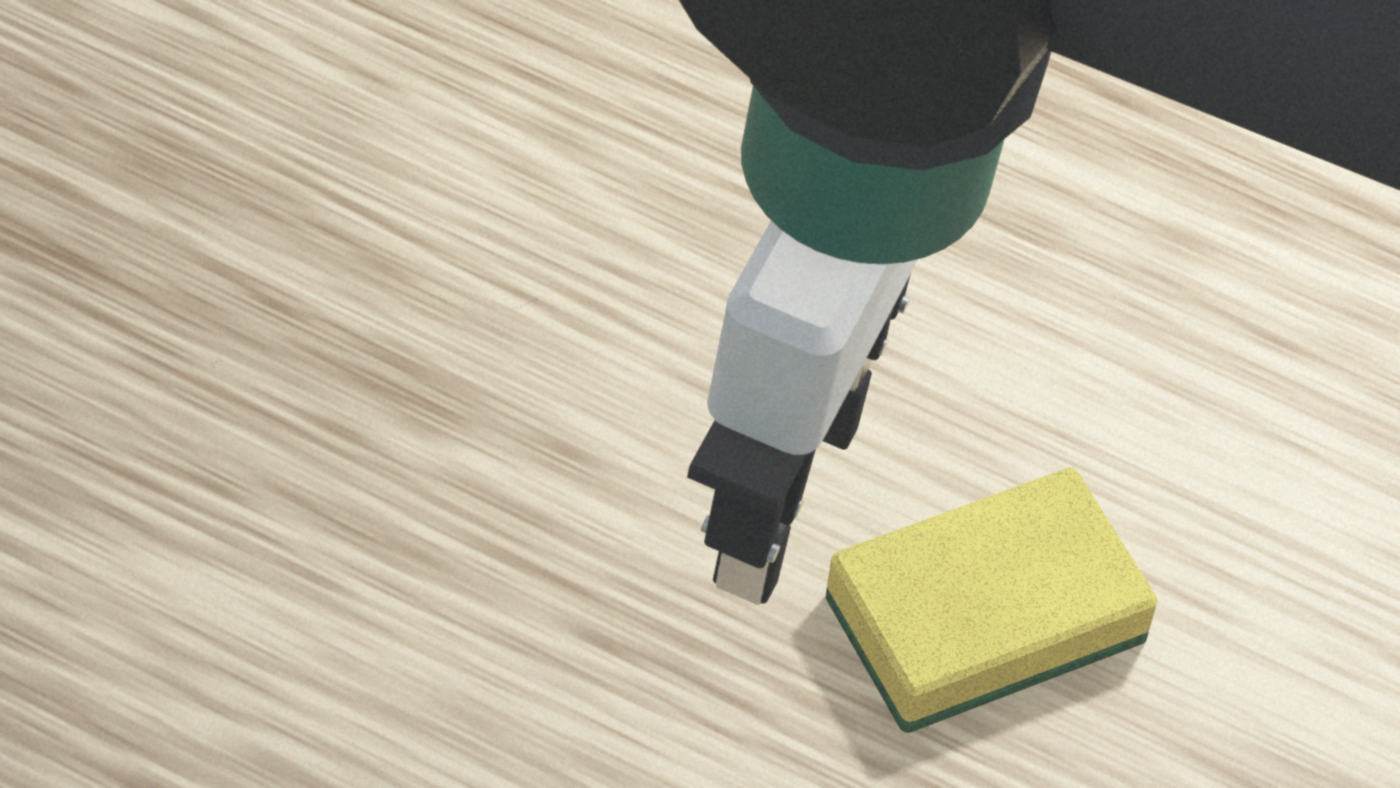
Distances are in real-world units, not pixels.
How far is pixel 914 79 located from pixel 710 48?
64.4 cm

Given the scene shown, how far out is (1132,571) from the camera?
51.26 inches

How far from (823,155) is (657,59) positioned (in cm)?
57.5

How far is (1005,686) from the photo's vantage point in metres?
1.30

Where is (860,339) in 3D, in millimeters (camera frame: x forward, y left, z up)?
(928, -37, 13)

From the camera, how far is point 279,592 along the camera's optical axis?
1.31m

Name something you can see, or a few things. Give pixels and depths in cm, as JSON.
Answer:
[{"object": "sponge", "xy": [989, 599], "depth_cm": 129.2}]

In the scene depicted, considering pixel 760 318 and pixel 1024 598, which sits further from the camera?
pixel 1024 598

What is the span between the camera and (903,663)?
1.28 meters

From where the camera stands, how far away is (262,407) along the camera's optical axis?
4.434 feet

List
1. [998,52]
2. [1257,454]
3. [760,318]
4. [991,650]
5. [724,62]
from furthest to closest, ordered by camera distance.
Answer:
[724,62] > [1257,454] > [991,650] > [760,318] > [998,52]

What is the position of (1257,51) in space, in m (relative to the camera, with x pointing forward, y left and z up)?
(0.779, -0.108, 0.067)

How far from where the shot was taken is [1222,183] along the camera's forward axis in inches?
56.46

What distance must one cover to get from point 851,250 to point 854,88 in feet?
0.27

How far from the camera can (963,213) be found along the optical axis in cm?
90.7

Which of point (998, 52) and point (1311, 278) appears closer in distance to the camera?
point (998, 52)

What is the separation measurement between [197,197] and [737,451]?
0.51 m

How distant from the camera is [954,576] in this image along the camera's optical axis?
4.255 ft
